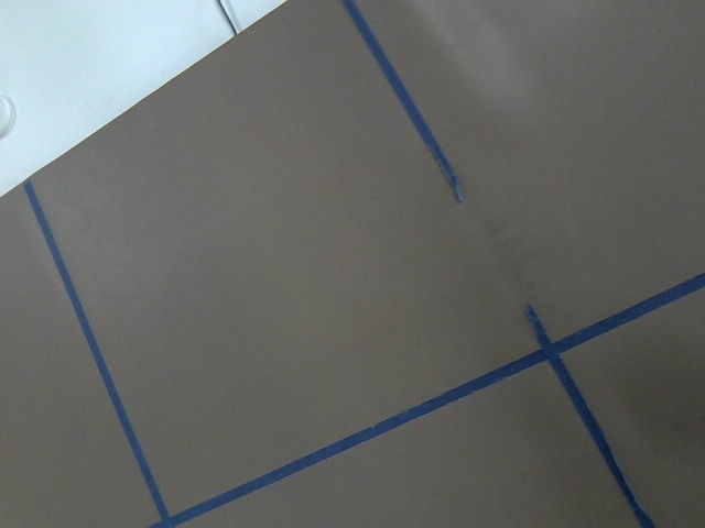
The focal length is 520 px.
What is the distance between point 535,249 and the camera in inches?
17.12

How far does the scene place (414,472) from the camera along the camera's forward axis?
455 millimetres

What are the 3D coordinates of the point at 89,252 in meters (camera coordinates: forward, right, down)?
(0.554, -0.281, -0.022)

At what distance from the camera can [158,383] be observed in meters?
0.526

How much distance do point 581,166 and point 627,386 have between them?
182mm

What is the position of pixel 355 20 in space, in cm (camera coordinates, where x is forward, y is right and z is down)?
(48.3, 0.3, -23.6)

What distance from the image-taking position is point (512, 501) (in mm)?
433

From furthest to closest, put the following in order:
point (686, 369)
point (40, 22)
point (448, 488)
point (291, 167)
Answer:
point (40, 22) > point (291, 167) > point (448, 488) > point (686, 369)

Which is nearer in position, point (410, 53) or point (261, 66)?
point (410, 53)

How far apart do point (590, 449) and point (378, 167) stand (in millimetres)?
298

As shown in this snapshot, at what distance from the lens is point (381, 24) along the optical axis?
1.562 ft

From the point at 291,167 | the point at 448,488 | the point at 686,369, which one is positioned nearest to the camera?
the point at 686,369

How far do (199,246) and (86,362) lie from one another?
180mm

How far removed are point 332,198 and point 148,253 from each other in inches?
8.04

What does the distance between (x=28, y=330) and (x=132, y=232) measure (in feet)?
0.557

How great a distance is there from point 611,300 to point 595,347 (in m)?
0.040

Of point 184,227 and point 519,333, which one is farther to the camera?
point 184,227

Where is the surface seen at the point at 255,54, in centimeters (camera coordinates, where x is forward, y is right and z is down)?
(51.0, -9.6, -21.6)

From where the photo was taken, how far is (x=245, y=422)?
499 mm

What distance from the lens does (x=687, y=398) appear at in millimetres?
402

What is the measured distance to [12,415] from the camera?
1.878ft

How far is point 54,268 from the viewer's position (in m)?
0.565
